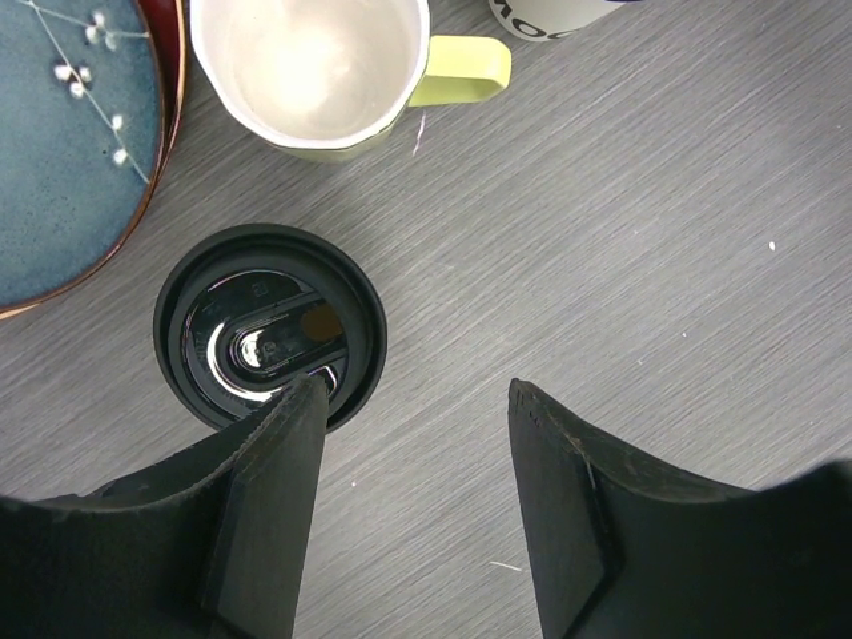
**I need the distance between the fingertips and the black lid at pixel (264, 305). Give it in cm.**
7.2

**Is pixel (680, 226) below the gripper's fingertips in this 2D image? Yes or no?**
no

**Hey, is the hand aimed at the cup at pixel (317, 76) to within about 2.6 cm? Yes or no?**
no

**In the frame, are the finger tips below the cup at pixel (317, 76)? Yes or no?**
yes

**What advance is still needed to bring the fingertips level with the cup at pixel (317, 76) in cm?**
10.4

